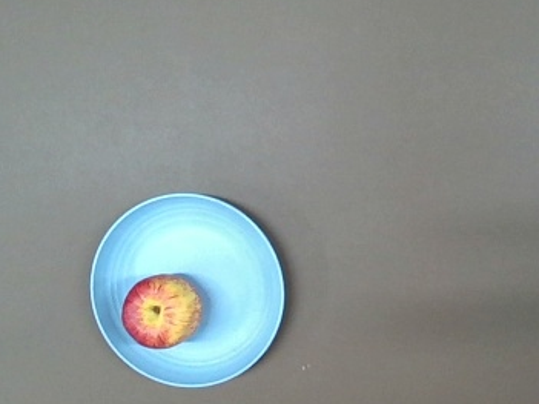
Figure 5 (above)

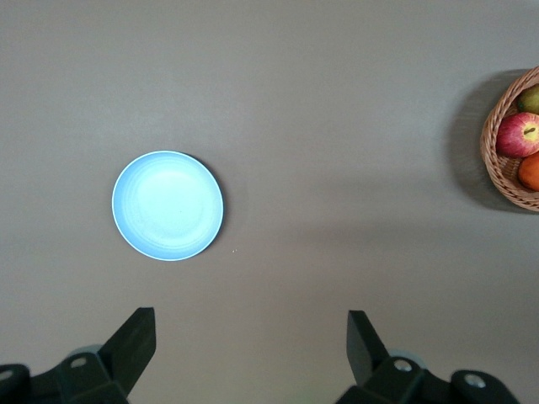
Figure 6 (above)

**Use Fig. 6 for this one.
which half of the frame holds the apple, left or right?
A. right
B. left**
A. right

